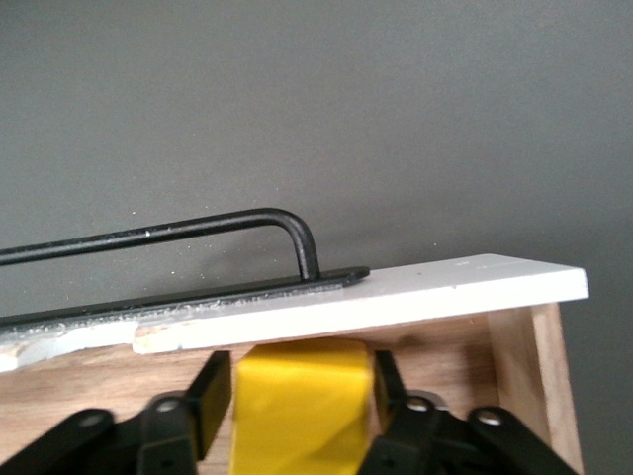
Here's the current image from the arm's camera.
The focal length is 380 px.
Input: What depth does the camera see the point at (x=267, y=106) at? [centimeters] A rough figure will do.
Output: 30 centimeters
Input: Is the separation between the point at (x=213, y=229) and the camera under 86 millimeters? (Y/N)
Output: N
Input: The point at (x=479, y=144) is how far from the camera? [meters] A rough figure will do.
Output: 0.29 meters
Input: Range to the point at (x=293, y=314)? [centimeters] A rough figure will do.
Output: 11 centimeters
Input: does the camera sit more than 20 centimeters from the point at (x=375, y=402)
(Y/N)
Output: N
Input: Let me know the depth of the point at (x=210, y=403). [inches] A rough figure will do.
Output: 5 inches
